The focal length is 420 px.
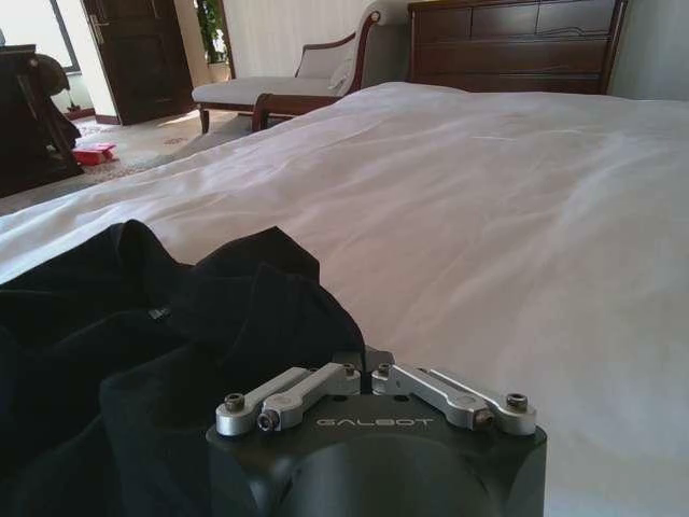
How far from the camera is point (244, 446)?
0.116m

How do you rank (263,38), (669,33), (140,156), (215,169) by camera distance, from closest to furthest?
1. (215,169)
2. (669,33)
3. (140,156)
4. (263,38)

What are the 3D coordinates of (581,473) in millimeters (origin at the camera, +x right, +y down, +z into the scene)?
(122, 107, 210)

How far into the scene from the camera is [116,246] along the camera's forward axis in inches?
12.84

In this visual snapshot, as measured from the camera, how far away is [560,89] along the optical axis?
2269 mm

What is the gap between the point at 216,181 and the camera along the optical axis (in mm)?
620

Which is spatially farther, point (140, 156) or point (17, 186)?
point (140, 156)

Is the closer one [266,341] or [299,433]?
[299,433]

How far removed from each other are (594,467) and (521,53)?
2.573 metres

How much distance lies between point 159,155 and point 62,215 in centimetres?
287.0

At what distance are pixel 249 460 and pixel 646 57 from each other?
122.88 inches

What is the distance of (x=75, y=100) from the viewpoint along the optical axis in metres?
4.286

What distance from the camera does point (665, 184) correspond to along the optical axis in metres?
0.471

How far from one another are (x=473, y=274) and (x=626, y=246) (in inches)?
5.59

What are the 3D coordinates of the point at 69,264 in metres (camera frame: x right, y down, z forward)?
(-0.209, 0.003, 0.325)

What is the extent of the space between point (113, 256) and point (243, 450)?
0.877ft

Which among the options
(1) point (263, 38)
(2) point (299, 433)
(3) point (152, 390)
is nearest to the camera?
(2) point (299, 433)

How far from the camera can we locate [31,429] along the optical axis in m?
0.227

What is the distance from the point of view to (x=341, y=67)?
290.5cm

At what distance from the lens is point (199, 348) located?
23.3cm

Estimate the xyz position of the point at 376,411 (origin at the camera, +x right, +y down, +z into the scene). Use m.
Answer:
(0.012, 0.047, 0.132)

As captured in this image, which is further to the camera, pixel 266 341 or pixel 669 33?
pixel 669 33

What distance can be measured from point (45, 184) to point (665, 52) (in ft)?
12.584
